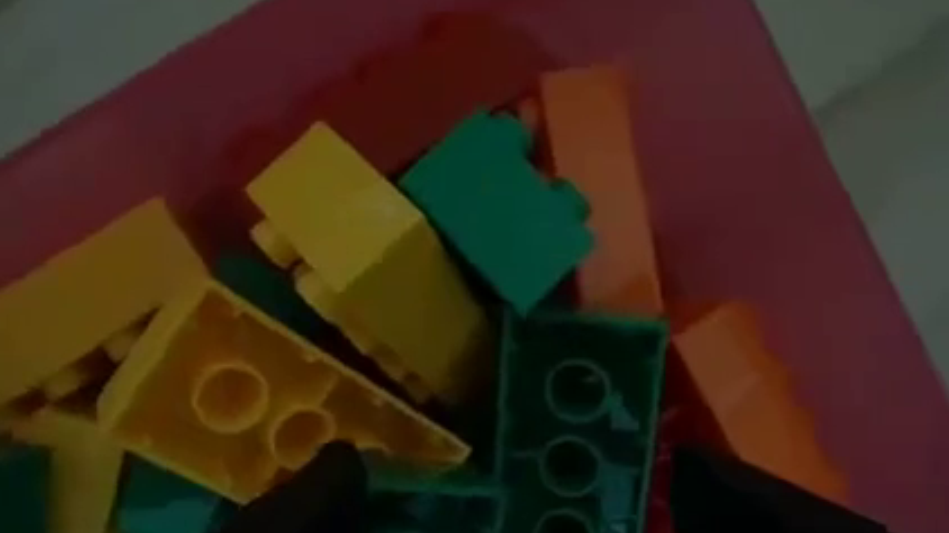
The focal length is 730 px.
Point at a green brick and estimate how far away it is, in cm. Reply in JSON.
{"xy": [581, 363], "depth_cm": 13.9}
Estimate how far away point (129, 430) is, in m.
0.125
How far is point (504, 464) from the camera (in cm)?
14.1
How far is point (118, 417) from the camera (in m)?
0.124
